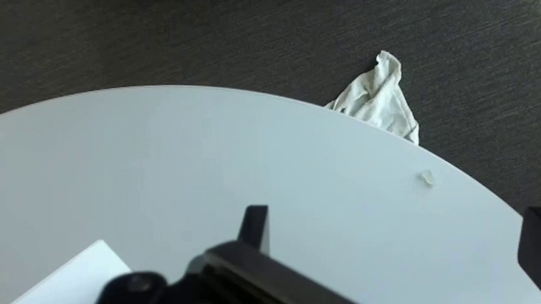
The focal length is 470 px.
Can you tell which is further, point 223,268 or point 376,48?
point 376,48

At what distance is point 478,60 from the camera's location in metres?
1.104

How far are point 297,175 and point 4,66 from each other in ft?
3.571

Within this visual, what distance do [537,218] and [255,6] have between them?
3.508ft

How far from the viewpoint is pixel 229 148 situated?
454 mm

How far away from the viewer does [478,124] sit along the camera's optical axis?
1.133 metres

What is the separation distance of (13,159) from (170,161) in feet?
0.511

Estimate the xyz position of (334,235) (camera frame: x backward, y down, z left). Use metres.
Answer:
(-0.454, 0.081, -0.062)

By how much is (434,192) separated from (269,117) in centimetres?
17.0

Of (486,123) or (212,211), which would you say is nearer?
(212,211)

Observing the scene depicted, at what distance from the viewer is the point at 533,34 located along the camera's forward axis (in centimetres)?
107.7

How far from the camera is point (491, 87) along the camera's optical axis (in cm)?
111.2

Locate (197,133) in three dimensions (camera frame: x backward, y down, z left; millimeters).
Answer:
(-456, -18, 69)

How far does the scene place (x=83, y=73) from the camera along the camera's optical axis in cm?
123.1

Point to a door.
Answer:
[60, 303]

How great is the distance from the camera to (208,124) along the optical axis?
452 millimetres

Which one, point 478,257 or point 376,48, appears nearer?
point 478,257

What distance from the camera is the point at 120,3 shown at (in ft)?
3.877
